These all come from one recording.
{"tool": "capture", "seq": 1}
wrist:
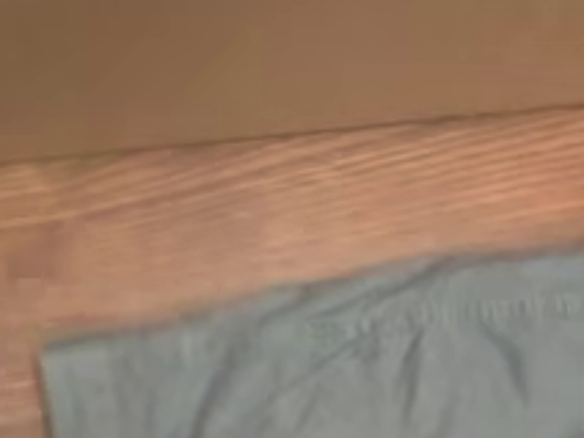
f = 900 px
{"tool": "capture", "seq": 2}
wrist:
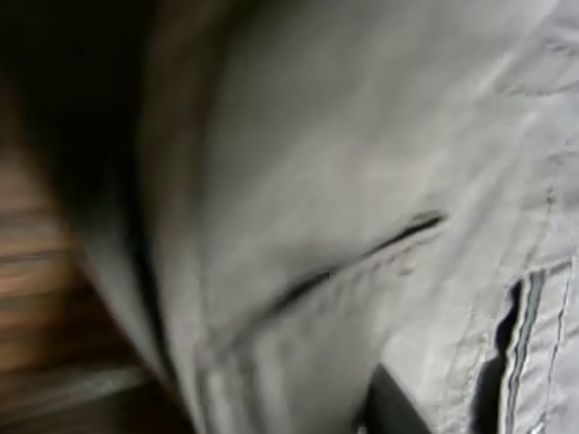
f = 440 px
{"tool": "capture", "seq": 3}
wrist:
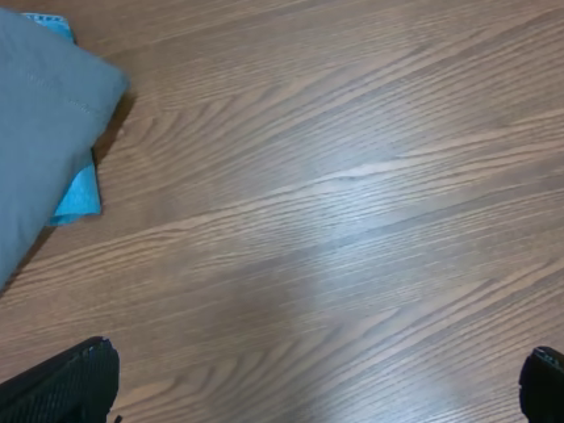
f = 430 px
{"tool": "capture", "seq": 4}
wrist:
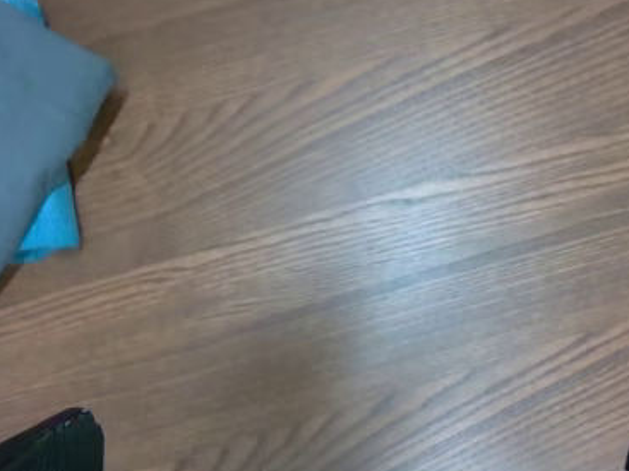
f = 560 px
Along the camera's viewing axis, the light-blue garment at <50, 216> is 466 millimeters out.
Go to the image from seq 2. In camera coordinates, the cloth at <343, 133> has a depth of 83 millimeters.
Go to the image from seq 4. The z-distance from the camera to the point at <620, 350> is 450 millimeters.
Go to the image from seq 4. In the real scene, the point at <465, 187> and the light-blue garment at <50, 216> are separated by 343 millimeters, point to point.
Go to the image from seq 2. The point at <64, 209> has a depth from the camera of 66 millimeters.
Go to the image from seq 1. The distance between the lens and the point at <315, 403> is 536 millimeters.
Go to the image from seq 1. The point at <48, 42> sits 462 millimeters from the camera.
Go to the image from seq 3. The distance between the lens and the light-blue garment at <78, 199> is 465 millimeters.
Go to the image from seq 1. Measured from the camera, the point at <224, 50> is 498 millimeters away.
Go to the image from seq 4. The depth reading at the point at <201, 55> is 511 millimeters.
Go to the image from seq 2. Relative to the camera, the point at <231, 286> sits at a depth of 80 millimeters.
